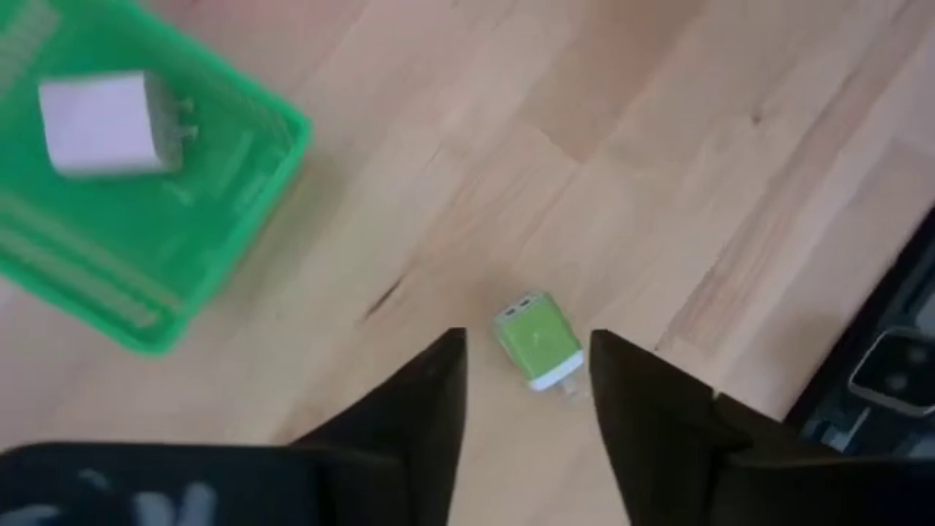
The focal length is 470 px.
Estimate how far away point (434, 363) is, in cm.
8.4
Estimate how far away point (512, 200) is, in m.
0.26
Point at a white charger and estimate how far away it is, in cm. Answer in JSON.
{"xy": [105, 123], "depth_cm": 20.0}
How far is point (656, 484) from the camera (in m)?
0.07
